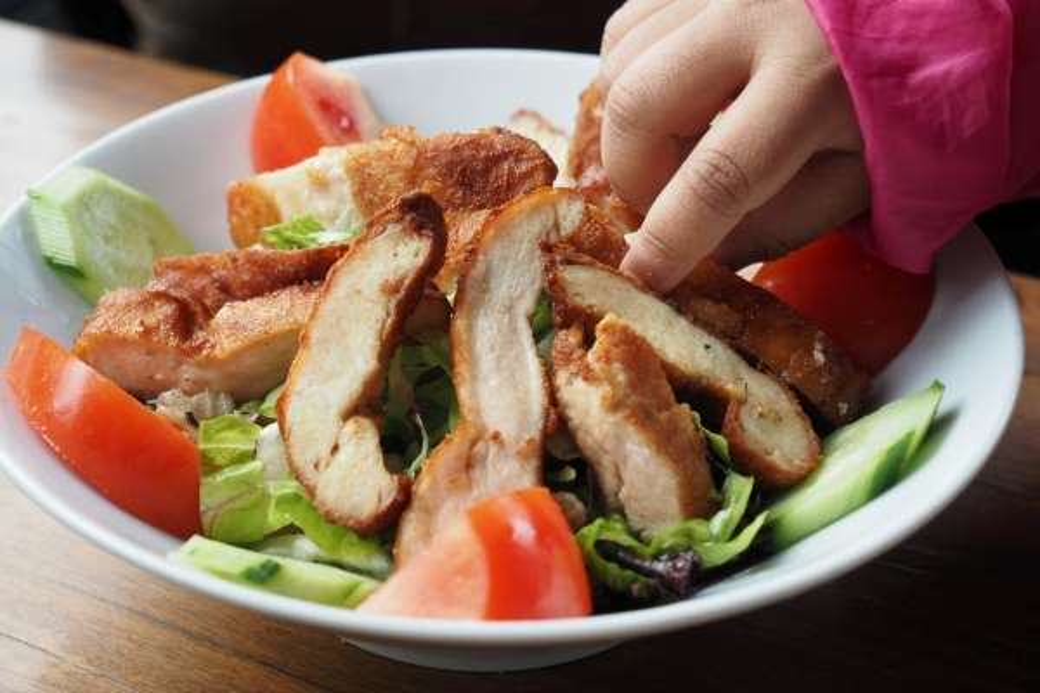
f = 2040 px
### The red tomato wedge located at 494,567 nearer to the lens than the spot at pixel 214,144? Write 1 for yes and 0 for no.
1

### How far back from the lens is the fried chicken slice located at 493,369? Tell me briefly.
Estimated at 53.6cm.

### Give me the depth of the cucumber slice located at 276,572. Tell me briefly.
49.9cm from the camera.

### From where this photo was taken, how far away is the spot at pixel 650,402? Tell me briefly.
Estimated at 52.4cm.

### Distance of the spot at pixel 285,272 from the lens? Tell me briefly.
Somewhere near 58.8cm.

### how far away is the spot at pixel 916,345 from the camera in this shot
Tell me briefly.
About 59.2cm from the camera.

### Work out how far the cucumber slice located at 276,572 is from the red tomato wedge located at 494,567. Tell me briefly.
Around 5.8cm.

